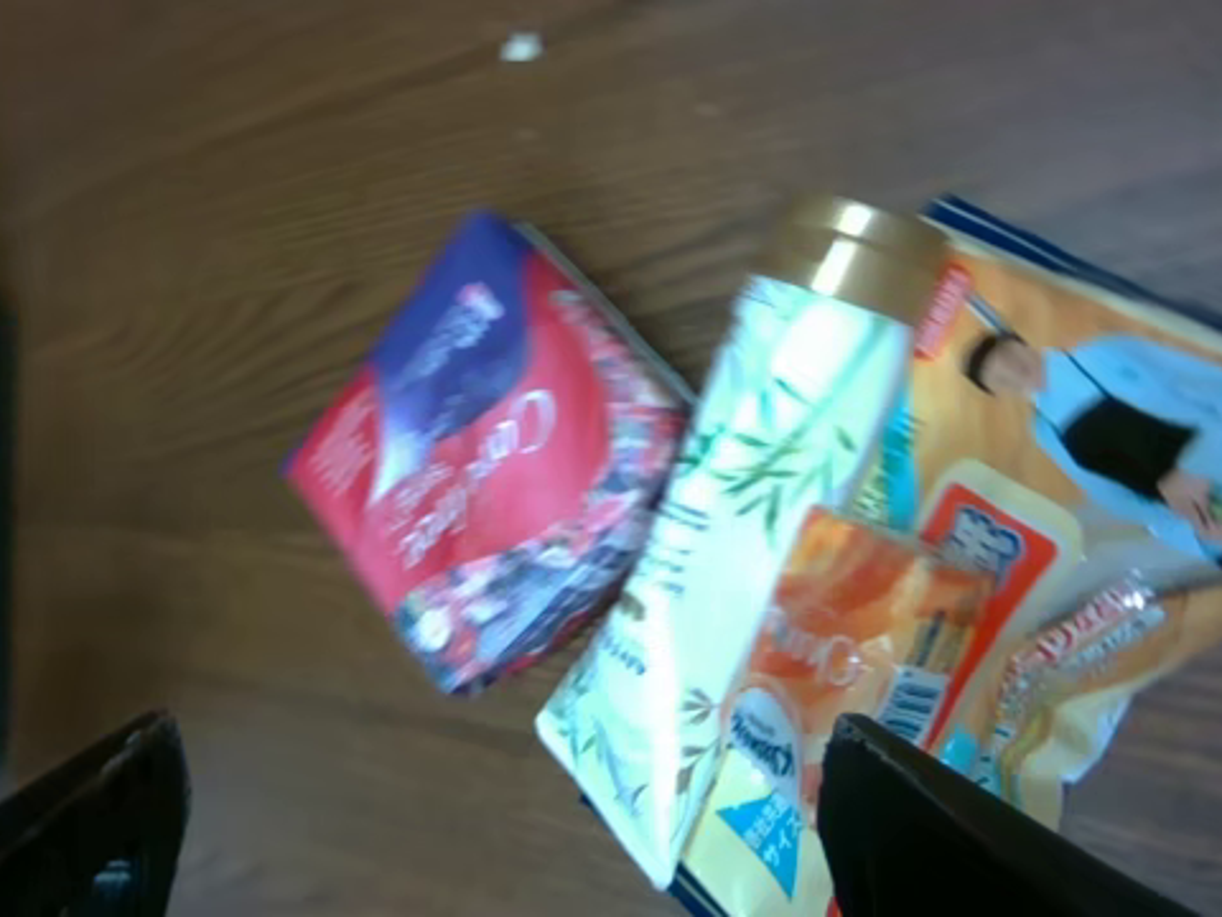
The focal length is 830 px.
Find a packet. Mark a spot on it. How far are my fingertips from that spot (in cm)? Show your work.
Where the fingertips would meet: pixel (497, 758), depth ≈ 9.5 cm
Packet: pixel (482, 462), depth ≈ 26.9 cm
Forward = object depth − fingertip depth = 26.9 − 9.5 = 17.4 cm
Right of the fingertips ≈ -0.5 cm
Down from the fingertips ≈ -3.2 cm
Straight-line distance = √(forward² + right² + down²) = √(17.4² + (-0.5)² + (-3.2)²) = 17.7 cm
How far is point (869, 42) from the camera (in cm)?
26.7
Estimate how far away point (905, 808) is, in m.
0.075
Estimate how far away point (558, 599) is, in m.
0.262
